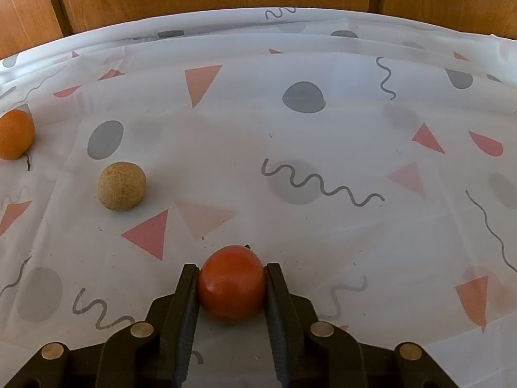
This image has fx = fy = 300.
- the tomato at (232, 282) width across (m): 0.024
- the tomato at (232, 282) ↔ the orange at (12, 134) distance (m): 0.192
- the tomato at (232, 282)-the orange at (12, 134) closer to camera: tomato
